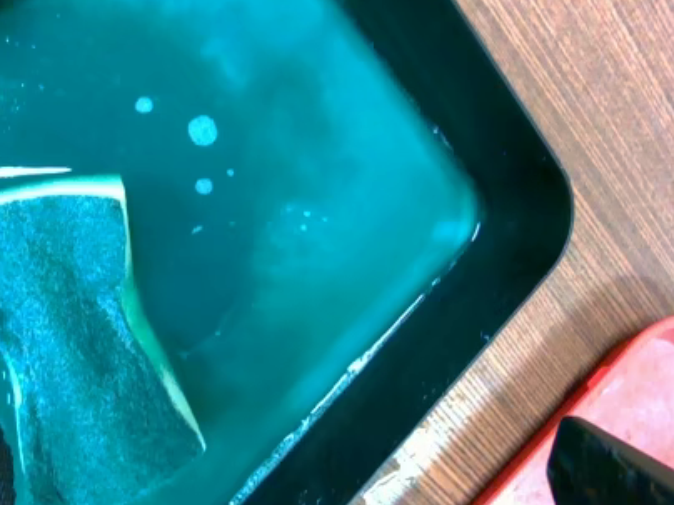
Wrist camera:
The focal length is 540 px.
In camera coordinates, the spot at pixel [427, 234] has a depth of 21.6 cm.
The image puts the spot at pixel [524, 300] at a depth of 18.5 cm.
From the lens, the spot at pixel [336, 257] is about 20.1 cm away.
